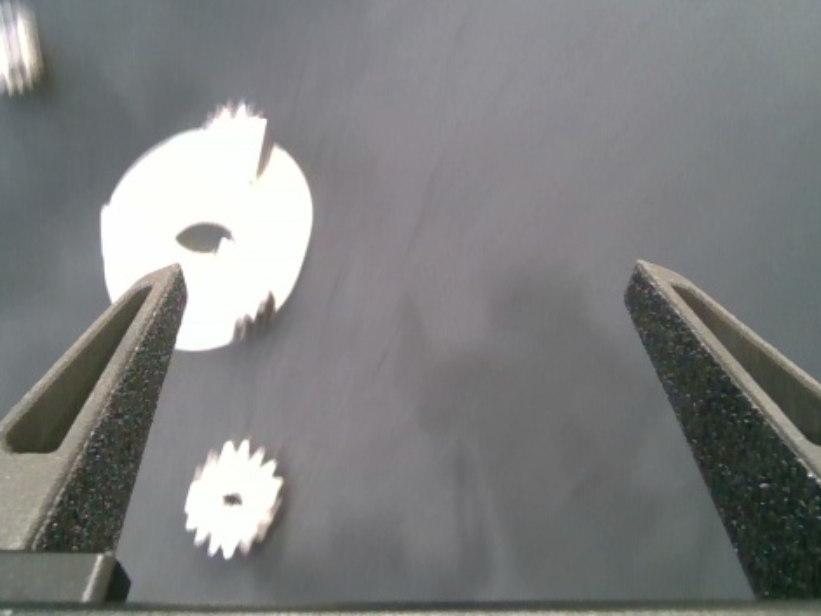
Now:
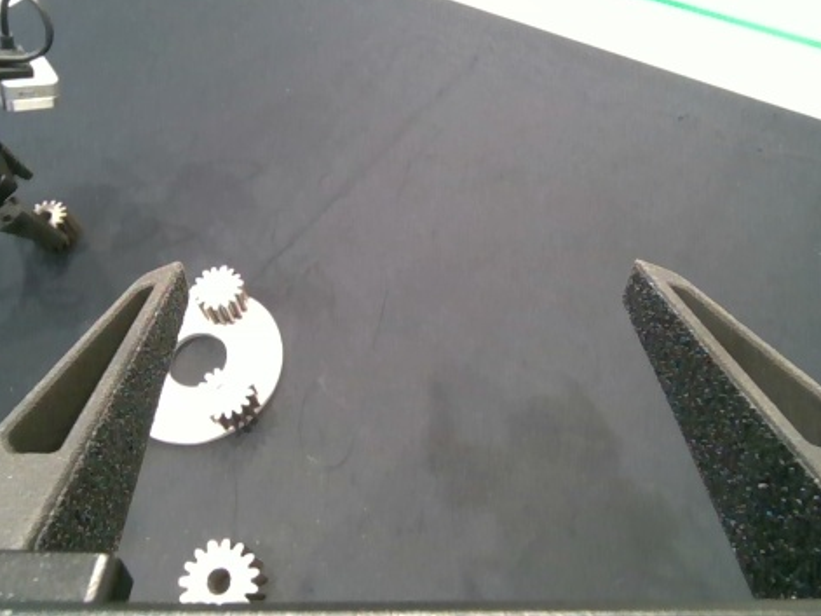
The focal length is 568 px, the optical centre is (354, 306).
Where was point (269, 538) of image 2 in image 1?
[289, 446]
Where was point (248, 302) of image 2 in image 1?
[275, 155]
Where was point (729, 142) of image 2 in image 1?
out of view
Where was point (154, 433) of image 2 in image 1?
hidden
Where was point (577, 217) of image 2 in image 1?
[695, 69]
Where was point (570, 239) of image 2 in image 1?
[683, 99]
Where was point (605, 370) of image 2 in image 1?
[710, 270]
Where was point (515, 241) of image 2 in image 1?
[612, 96]
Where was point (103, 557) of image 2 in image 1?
on the gripper
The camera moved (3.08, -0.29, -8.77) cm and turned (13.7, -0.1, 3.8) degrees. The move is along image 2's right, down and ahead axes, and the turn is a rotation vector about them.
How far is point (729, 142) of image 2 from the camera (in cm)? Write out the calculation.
In image 1: out of view, so can't triangulate
Depth by eye ≈ 55.5 cm
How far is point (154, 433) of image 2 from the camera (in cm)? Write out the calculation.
In image 1: hidden, so can't triangulate
Depth by eye ≈ 42.8 cm
